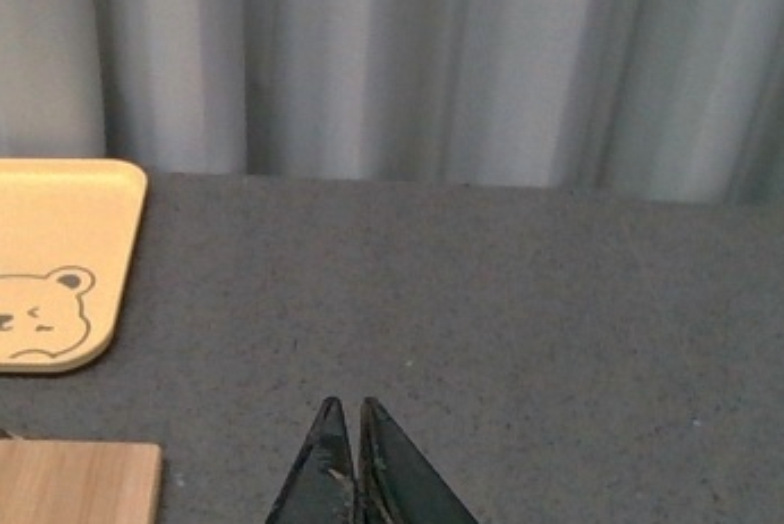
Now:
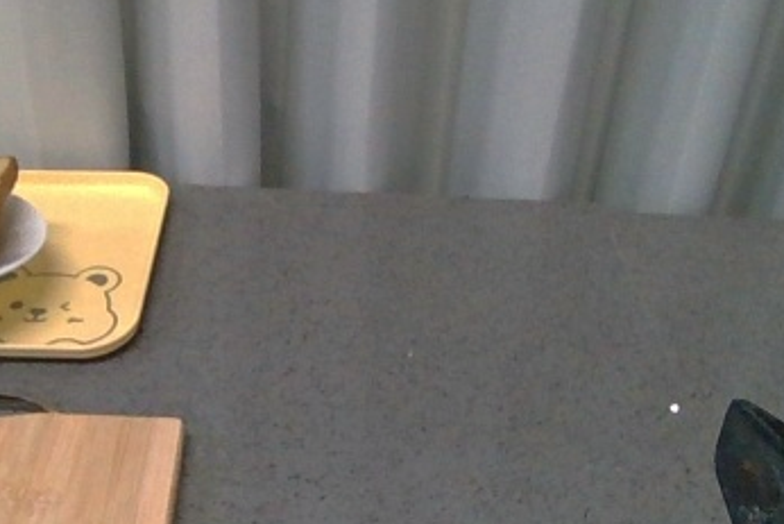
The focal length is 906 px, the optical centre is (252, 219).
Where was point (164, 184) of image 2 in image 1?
[142, 173]
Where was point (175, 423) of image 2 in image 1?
[152, 449]
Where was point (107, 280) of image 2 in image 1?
[80, 281]
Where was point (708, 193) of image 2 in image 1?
[723, 180]
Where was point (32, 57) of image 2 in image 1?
out of view
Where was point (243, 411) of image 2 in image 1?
[227, 432]
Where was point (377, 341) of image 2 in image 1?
[373, 349]
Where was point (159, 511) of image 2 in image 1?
out of view
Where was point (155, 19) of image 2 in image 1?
out of view
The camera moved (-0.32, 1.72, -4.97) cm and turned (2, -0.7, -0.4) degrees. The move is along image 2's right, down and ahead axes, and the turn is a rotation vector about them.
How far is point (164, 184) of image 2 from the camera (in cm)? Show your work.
In image 1: (142, 173)
Lens distortion: small
Without the rotation = (142, 173) rotated by (-2, 0.7, 0.4) degrees = (154, 204)
Shift in y = 204 − 184 = 20 px
Pixels from centre = 204 − 219 = -15 px
Depth = (focal length × move down − pixels from centre × move ahead) ÷ shift = (906 × 1.72 − (-15) × (-4.97)) ÷ 20 = (1558.32 − 74.55) ÷ 20 = 1483.77 ÷ 20 = 74.2 cm
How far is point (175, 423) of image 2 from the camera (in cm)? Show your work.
In image 1: (152, 449)
Lens distortion: small
Without the rotation = (152, 449) rotated by (-2, 0.7, 0.4) degrees = (161, 482)
Shift in y = 482 − 423 = 59 px
Pixels from centre = 482 − 219 = 263 px
Depth = (focal length × move down − pixels from centre × move ahead) ÷ shift = (906 × 1.72 − 263 × (-4.97)) ÷ 59 = (1558.32 − (-1307.11)) ÷ 59 = 2865.43 ÷ 59 = 48.6 cm
